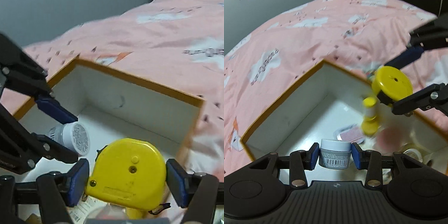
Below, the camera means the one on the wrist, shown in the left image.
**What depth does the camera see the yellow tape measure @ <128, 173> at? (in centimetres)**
Around 13.4cm.

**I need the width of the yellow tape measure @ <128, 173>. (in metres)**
Approximately 0.045m.

